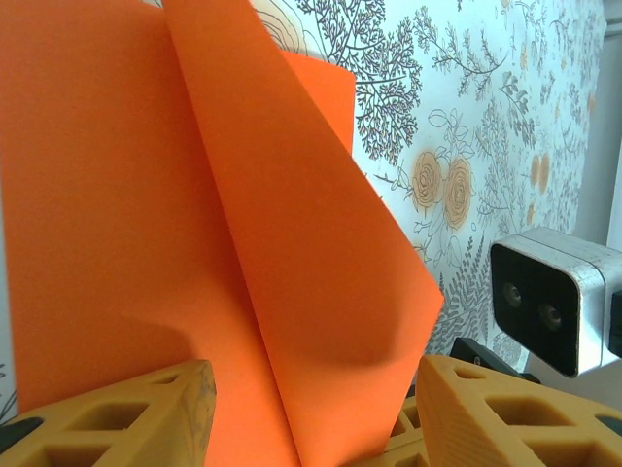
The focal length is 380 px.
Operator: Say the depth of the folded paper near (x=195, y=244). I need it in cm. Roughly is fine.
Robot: approximately 9 cm
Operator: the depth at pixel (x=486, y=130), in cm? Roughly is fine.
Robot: approximately 23 cm
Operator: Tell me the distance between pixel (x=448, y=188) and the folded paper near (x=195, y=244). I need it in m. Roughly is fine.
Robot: approximately 0.15 m
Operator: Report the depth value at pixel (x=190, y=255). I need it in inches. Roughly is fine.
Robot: approximately 4 in
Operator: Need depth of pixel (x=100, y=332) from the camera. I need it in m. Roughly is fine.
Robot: approximately 0.08 m
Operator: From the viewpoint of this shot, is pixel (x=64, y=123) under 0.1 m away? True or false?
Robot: true
